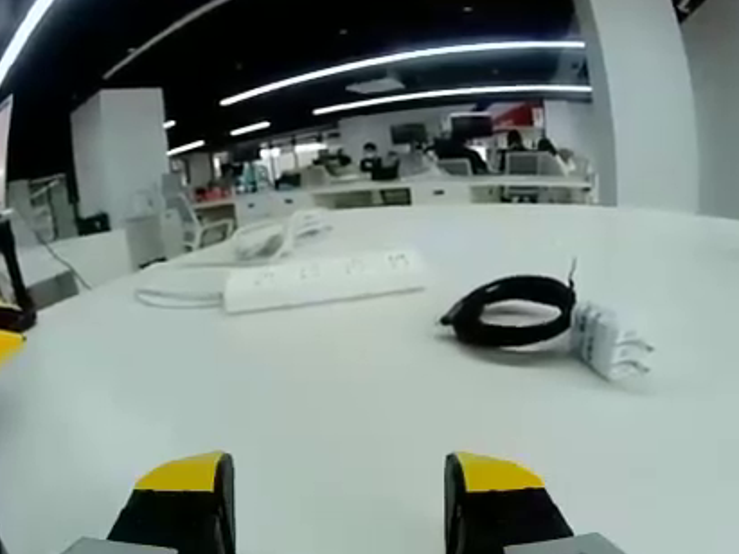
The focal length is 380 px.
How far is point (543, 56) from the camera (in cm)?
396.4
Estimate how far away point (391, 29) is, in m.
3.578
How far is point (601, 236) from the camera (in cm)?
54.1
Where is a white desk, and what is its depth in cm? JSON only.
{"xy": [360, 405], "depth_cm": 21.0}
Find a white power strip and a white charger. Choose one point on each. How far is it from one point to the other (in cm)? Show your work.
White power strip: pixel (322, 279), depth ~ 37.9 cm
White charger: pixel (606, 340), depth ~ 17.7 cm
Difference in the image plane ~ 17.4 cm
Depth difference = 37.9 - 17.7 = 20.2 cm
Straight-line distance = sqrt(difference in the image plane**2 + depth difference**2) = sqrt(17.4**2 + 20.2**2) = 26.7 cm
